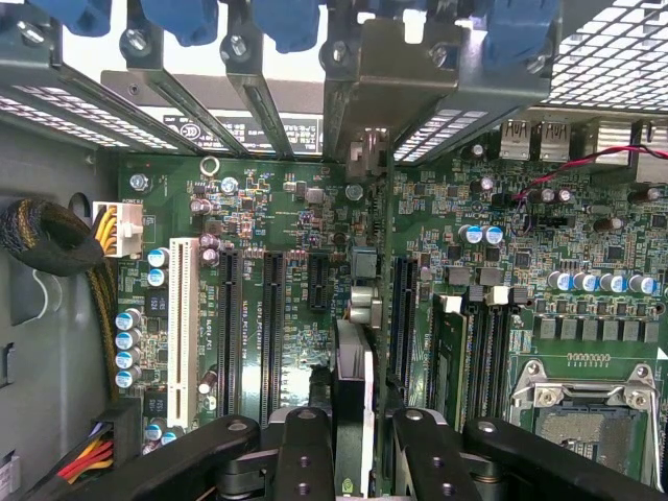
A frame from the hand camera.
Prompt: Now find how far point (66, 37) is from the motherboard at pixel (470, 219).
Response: ~17 cm

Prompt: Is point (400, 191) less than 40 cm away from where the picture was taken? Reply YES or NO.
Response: YES

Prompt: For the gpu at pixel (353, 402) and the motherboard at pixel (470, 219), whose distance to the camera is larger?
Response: The motherboard

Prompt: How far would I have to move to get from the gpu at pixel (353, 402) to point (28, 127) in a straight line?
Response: ~14 cm

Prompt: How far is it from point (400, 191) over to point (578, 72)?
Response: ~9 cm

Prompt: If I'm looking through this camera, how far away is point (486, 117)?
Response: ~10 cm

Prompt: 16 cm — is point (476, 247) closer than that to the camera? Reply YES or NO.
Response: NO

